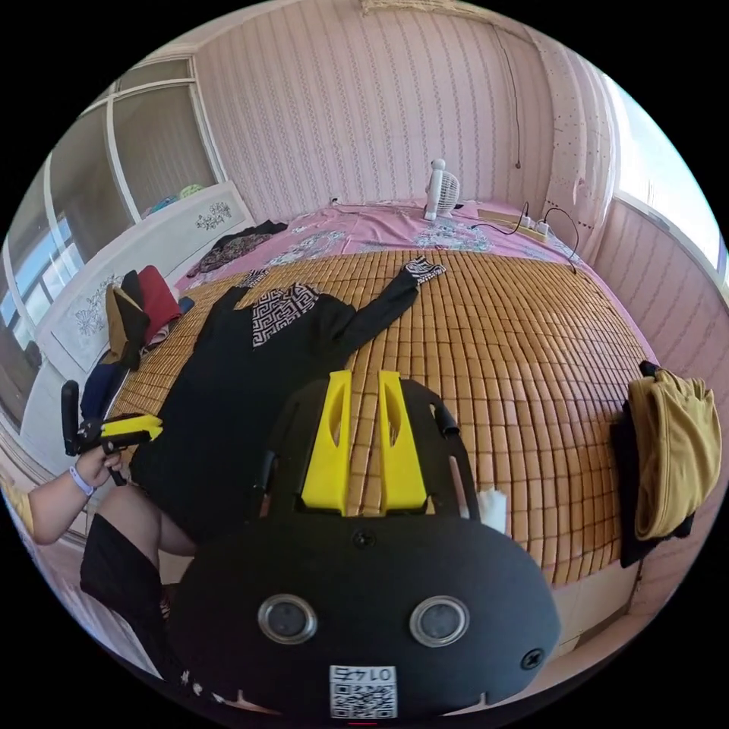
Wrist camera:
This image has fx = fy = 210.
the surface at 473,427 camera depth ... 269 mm
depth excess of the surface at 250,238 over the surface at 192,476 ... 749 mm
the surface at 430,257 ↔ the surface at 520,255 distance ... 354 mm
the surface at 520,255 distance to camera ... 560 mm
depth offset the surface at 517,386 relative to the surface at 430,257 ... -295 mm
